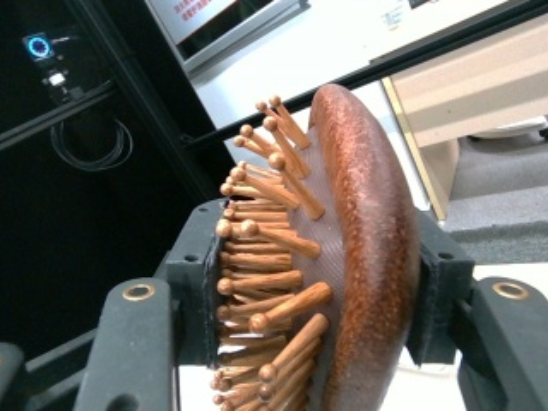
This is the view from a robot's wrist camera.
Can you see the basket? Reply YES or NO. NO.
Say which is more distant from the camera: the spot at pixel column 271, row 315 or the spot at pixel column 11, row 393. The spot at pixel column 271, row 315.
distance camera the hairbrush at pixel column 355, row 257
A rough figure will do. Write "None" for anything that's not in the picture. 3 in.
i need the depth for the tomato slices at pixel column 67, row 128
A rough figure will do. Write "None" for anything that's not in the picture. None
